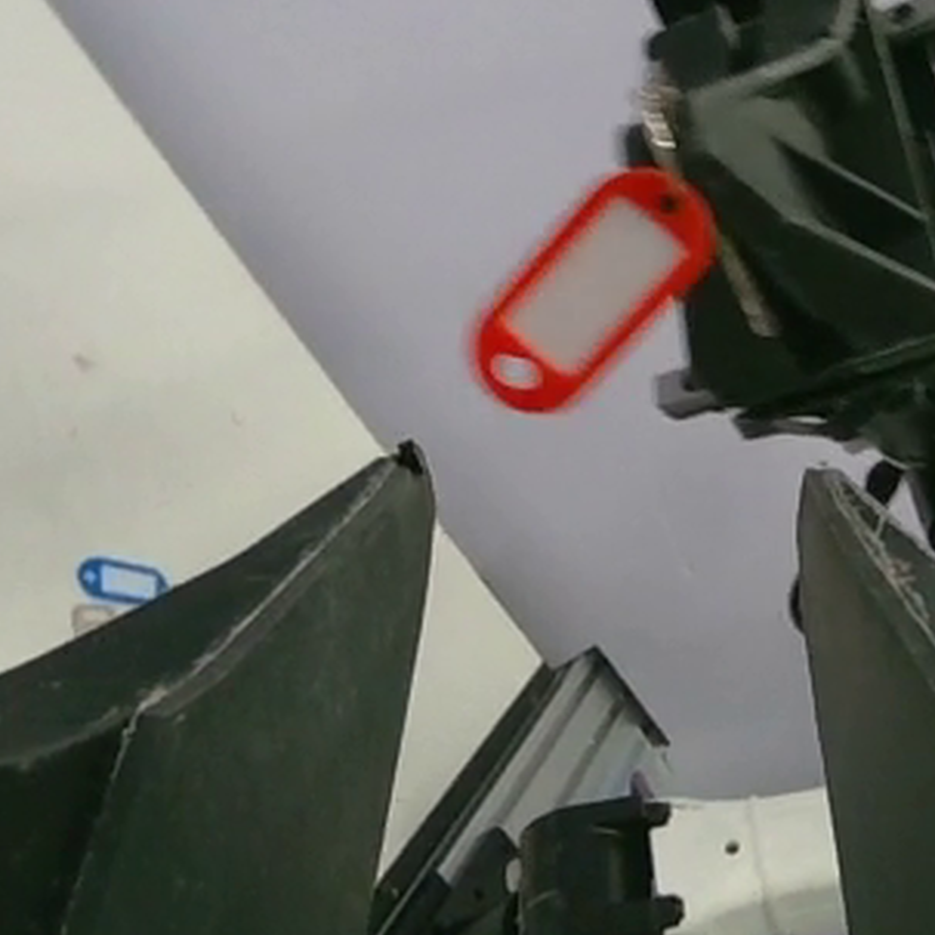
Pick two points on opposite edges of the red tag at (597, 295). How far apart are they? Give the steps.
Real span ≈ 1.9 cm
Opposite edges: (547, 245), (636, 334)
Span in pixels = √((636 − 547)² + (334 − 245)²) = 126 px
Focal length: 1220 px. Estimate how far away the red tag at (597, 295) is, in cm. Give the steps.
Depth = focal length × real span / span in pixels = 1220 × 1.9 / 126 = 18.4 cm
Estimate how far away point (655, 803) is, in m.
0.57
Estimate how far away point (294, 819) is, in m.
0.10
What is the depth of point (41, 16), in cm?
81.0
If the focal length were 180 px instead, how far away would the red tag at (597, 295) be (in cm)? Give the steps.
Depth = focal length × real span / span in pixels = 180 × 1.9 / 126 = 2.7 cm
